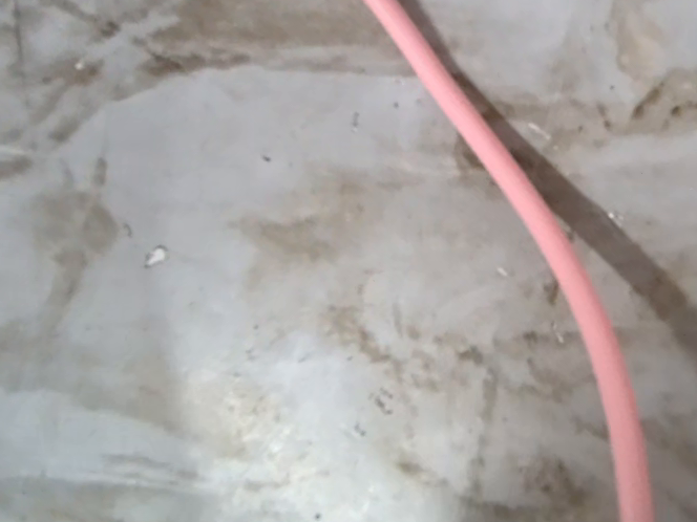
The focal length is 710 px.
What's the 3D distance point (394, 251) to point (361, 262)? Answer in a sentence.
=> They're about 0.2 in apart.
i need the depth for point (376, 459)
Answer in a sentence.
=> It's 4.6 in away.
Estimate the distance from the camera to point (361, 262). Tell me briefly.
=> Depth: 4.7 in.
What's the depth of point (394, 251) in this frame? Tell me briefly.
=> Looks like 4.5 in.
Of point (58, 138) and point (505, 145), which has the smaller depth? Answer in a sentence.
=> That would be point (505, 145).
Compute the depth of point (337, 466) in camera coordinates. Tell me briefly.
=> 4.7 in or so.
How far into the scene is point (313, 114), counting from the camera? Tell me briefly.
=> Approximately 4.8 in.
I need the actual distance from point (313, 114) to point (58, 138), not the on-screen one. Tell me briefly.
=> approx 2.0 in
